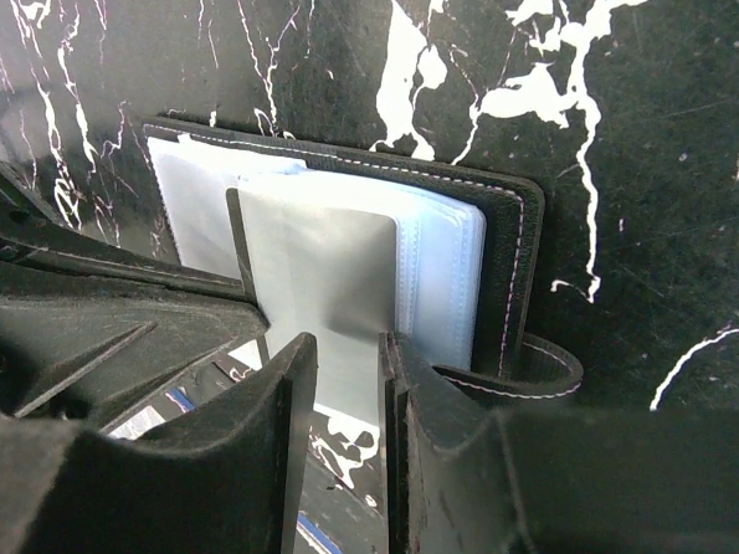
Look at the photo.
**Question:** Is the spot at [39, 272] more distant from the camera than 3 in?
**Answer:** yep

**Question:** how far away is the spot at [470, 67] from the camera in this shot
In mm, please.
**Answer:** The spot at [470, 67] sits about 105 mm away.

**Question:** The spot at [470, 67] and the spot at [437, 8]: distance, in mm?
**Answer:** Approximately 14 mm.

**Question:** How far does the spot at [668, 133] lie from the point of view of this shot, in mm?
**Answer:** Depth: 88 mm.

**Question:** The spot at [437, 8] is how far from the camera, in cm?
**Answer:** That's 10.4 cm.

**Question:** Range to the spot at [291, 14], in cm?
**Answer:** Estimated at 12.8 cm.

